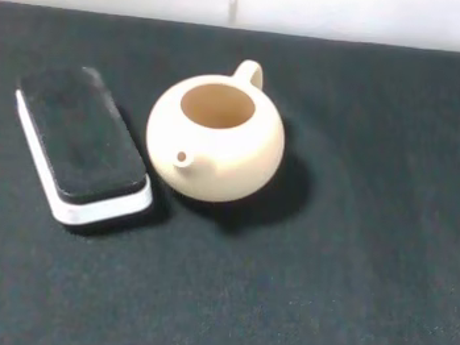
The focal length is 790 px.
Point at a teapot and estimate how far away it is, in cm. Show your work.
Position in the image: (216, 138)
Edges: (150, 160), (280, 117)
Size in pixels = sqrt((280 - 150)^2 + (160 - 117)^2) = 137 px
Actual size: about 8.5 cm
Depth = focal length * actual size / size in pixels = 790 * 8.5 / 137 = 49.0 cm
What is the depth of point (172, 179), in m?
0.478
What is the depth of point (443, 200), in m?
0.527
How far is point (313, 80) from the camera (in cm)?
60.5
